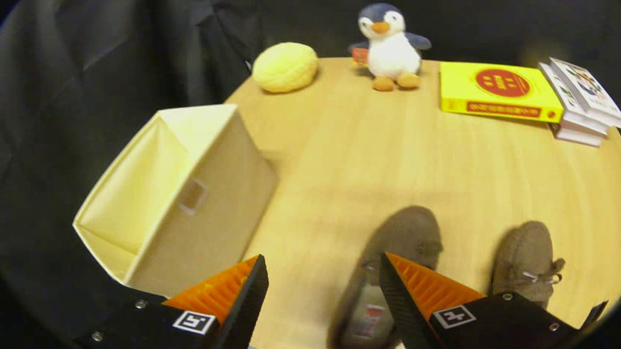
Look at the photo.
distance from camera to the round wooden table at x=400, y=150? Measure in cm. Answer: Its depth is about 40.0 cm.
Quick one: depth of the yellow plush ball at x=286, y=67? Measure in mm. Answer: 533 mm or so.
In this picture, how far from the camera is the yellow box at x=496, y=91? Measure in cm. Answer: Around 36.1 cm.
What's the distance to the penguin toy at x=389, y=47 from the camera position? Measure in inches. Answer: The penguin toy at x=389, y=47 sits about 17.9 in away.
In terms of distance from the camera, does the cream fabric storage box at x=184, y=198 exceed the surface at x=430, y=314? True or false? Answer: True.
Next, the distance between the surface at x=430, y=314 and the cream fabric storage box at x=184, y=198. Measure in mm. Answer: Looks like 242 mm.
